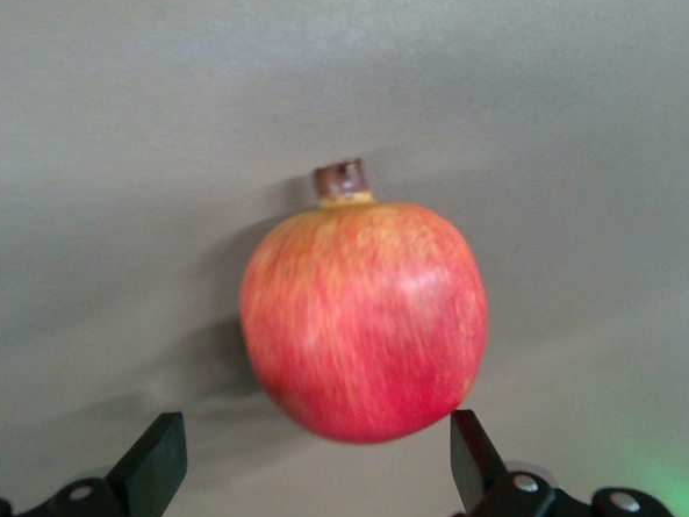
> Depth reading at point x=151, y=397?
0.176 m
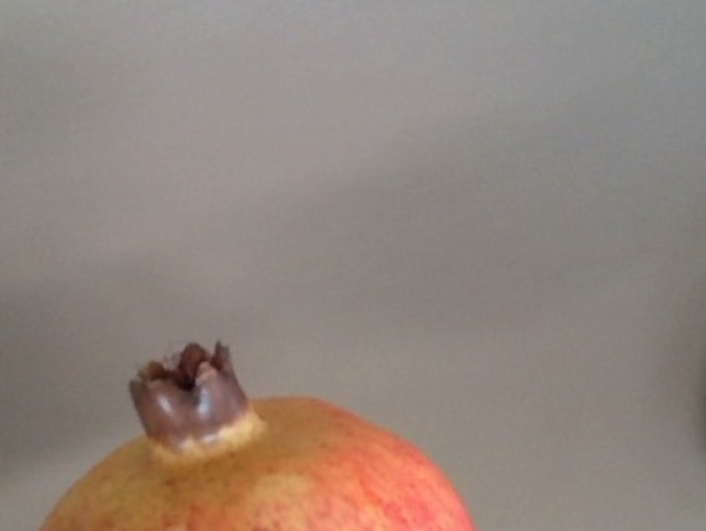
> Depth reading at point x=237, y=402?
0.122 m
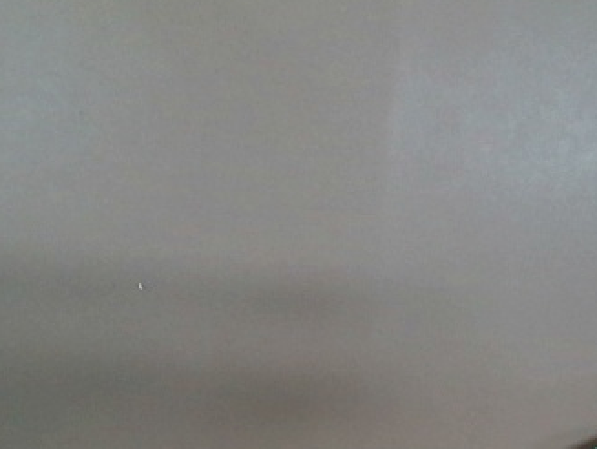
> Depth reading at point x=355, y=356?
0.610 m
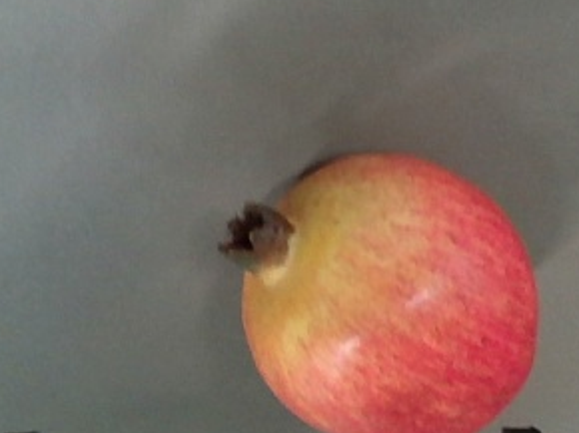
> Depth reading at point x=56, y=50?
0.205 m
